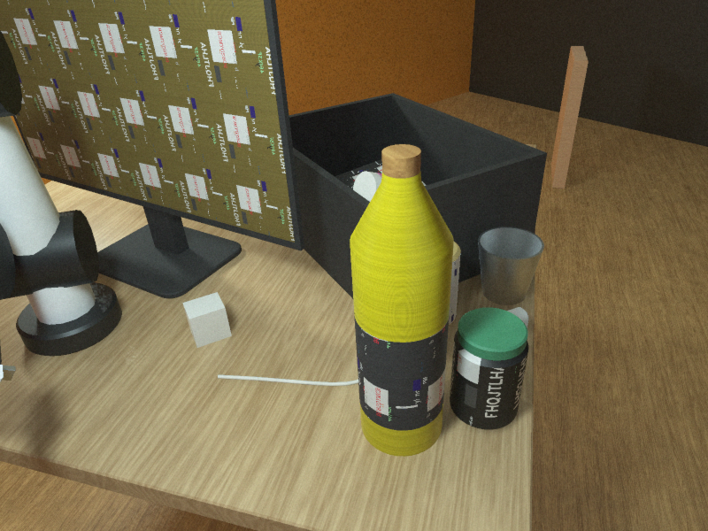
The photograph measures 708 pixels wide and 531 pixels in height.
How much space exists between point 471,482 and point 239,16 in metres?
0.537

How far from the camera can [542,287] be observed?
198.2 centimetres

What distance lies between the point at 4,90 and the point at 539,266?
6.309ft

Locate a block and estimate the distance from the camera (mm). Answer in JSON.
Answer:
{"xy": [207, 319], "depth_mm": 681}

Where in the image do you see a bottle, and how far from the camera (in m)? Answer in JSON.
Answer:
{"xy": [401, 308], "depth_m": 0.434}

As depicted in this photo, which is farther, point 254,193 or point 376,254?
point 254,193

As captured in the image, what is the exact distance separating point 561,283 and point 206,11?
5.699ft

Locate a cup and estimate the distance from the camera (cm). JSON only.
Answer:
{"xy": [506, 273], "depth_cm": 69.8}

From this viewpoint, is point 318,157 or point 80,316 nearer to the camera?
point 80,316

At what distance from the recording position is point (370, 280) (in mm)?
431

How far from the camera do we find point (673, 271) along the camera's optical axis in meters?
2.026

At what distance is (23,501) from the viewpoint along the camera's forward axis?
1.334 meters

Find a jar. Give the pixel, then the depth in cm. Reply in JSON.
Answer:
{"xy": [488, 367], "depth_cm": 50.7}

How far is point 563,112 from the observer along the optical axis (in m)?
2.554

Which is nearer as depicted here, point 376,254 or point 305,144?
point 376,254

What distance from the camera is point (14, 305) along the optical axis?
795 millimetres

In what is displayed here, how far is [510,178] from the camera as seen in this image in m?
0.738

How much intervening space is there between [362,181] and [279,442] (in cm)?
37.1

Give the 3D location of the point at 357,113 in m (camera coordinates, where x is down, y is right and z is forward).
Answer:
(-0.293, 0.006, 1.015)

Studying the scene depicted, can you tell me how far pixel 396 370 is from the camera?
473mm

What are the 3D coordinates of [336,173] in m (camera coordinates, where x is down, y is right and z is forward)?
(-0.185, -0.035, 1.054)
